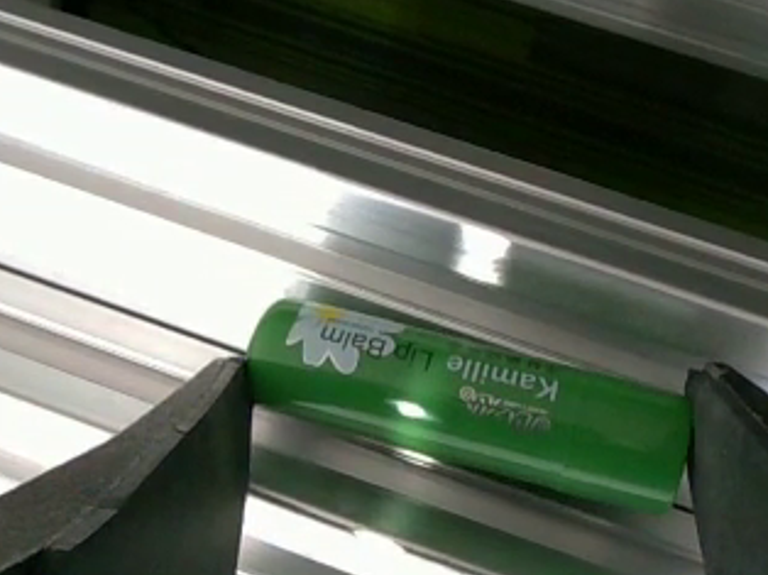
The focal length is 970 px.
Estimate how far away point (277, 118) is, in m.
0.160
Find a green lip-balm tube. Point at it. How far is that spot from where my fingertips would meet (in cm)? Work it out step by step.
Where the fingertips would meet: pixel (471, 392), depth ~ 14.9 cm
Green lip-balm tube: pixel (497, 397), depth ~ 13.9 cm
Ahead = object depth - fingertip depth = 13.9 - 14.9 = -1.0 cm
Right of the fingertips ~ 0.4 cm
Down from the fingertips ~ -0.1 cm
Distance = sqrt(ahead**2 + right**2 + down**2) = sqrt((-1.0)**2 + 0.4**2 + (-0.1)**2) = 1.1 cm
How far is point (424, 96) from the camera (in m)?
0.928
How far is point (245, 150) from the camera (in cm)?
15.3
